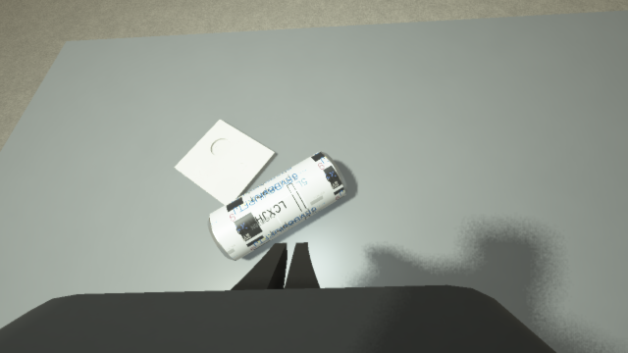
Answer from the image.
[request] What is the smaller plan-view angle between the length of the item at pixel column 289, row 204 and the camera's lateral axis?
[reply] About 30°
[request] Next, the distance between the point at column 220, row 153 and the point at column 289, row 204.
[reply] About 14 cm
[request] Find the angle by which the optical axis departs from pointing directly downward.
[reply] About 26°
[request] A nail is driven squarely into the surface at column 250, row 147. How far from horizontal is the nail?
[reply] About 90°
